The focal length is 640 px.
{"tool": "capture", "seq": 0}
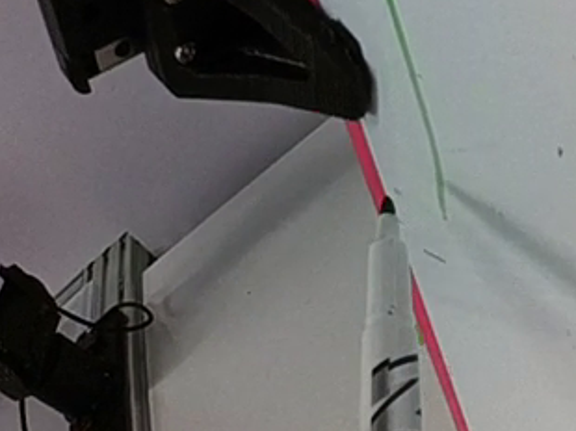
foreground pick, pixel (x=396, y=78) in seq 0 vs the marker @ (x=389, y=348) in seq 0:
marker @ (x=389, y=348) in seq 0
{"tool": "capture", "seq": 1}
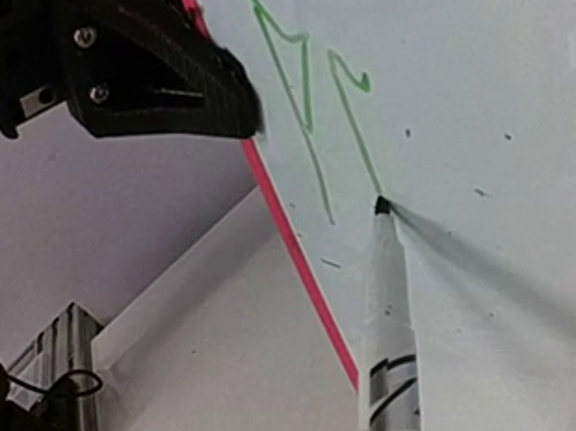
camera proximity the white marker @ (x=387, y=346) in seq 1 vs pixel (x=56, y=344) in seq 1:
white marker @ (x=387, y=346) in seq 1
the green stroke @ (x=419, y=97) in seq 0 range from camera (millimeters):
124
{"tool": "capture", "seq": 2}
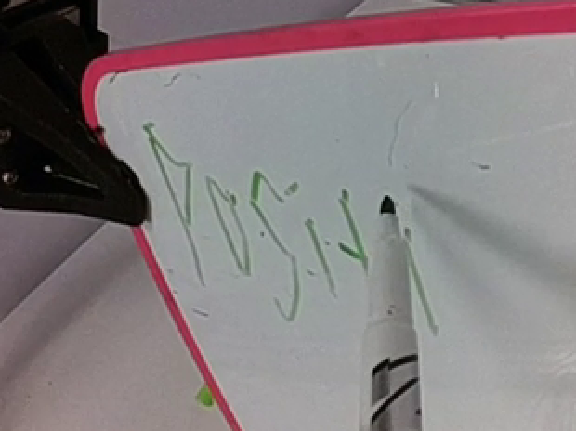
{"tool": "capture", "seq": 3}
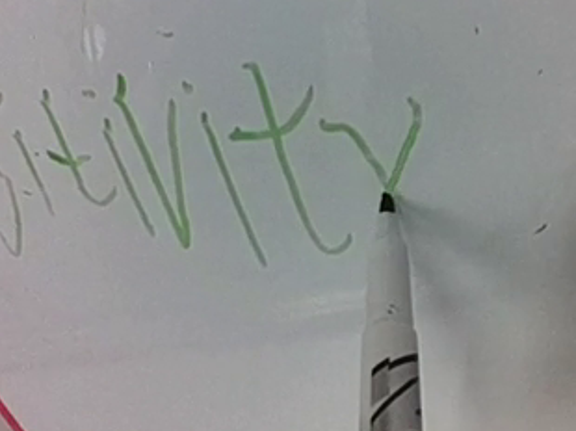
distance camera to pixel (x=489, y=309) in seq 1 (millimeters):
127
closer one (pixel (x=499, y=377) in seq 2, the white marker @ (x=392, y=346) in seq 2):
white marker @ (x=392, y=346) in seq 2
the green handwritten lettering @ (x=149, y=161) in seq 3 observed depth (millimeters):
154
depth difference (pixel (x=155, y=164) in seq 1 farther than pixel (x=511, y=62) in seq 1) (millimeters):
565
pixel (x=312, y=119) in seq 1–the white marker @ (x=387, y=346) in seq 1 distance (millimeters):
58
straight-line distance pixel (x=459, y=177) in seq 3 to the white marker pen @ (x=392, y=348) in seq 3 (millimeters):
44
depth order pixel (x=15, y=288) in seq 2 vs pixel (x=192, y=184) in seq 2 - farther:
pixel (x=15, y=288) in seq 2
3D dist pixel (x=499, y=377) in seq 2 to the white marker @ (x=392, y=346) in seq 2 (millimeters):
66
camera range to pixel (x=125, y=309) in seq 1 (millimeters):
676
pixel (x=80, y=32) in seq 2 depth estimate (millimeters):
248
